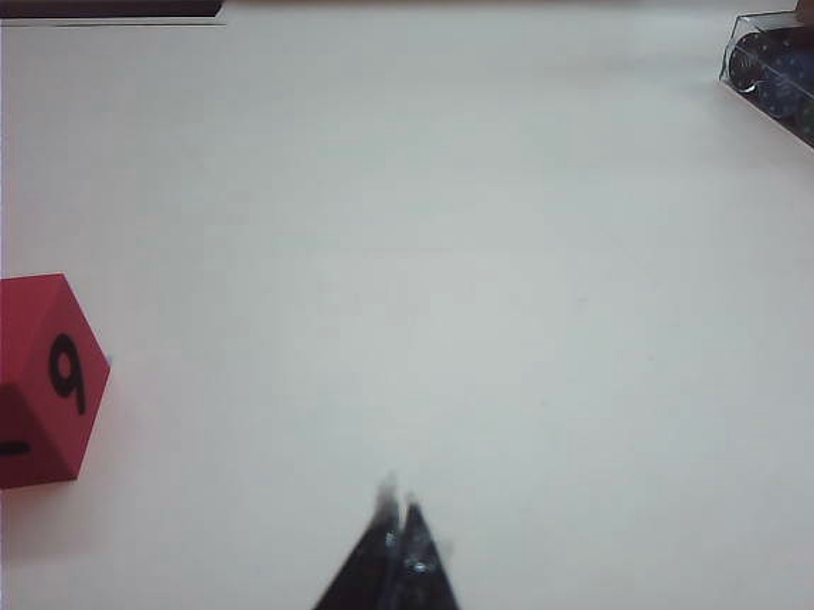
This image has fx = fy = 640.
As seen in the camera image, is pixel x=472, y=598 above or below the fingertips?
Below.
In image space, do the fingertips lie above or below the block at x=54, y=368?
Below.
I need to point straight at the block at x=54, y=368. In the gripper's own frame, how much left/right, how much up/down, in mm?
Left 129 millimetres, then down 60 millimetres.
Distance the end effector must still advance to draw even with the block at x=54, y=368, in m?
0.102 metres.
